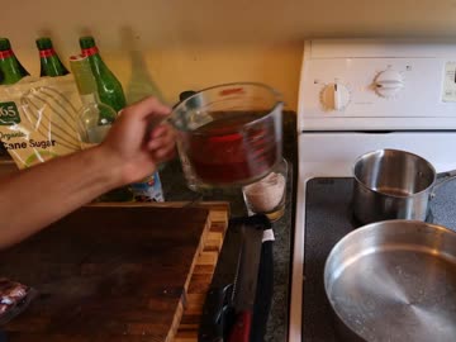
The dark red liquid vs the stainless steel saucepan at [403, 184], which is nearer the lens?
The dark red liquid is closer.
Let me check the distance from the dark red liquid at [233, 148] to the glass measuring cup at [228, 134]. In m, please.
Looks like 0.02 m.
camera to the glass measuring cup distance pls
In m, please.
0.86 m.
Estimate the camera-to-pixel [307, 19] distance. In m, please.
1.23 m from the camera.
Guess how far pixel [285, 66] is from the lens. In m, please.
Somewhere near 1.30 m.
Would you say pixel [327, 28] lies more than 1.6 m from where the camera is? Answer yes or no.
No
